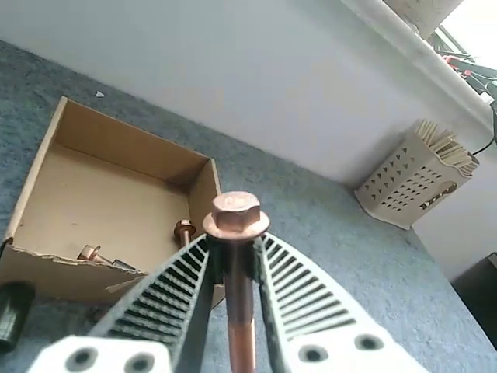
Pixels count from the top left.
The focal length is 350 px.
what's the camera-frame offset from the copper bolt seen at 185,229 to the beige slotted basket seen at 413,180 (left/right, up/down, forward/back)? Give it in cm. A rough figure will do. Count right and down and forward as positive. (35, -5, 30)
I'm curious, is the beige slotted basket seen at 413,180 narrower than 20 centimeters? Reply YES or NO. YES.
